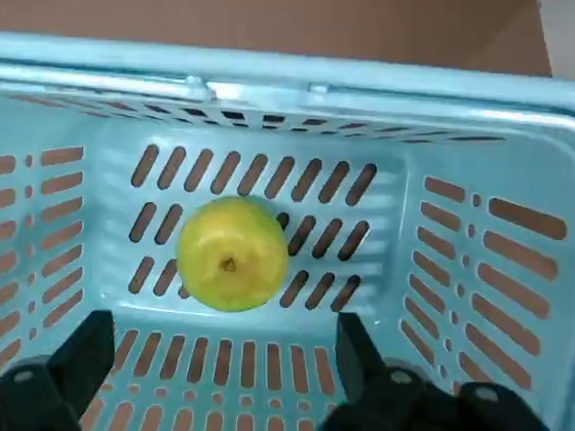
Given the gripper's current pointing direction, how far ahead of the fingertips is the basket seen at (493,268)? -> roughly 6.7 centimetres
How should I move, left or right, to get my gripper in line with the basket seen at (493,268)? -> right
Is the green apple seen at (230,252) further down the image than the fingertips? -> no
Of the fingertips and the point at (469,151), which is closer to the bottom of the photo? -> the fingertips
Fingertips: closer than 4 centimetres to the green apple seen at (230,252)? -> no
